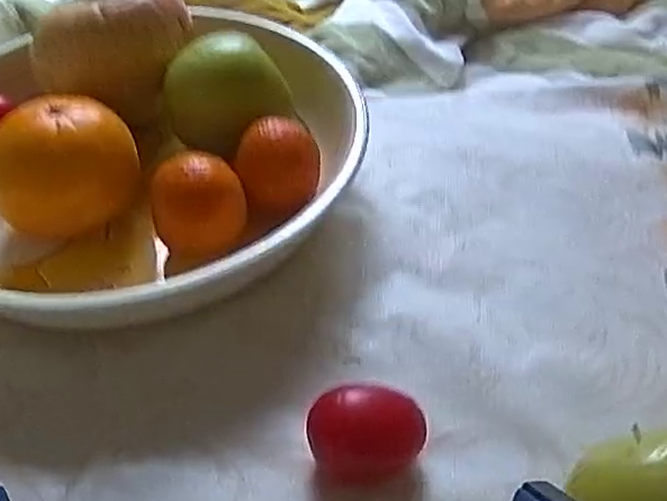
**Question:** Which direction, right or left as seen in the image, should the green apple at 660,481 be nudged to get it farther from the red tomato at 367,430?
**Answer:** Right.

**Question:** If the red tomato at 367,430 and the green apple were both pushed leftward across the camera's view, which of the green apple or the red tomato at 367,430 would be in the lead?
**Answer:** The red tomato.

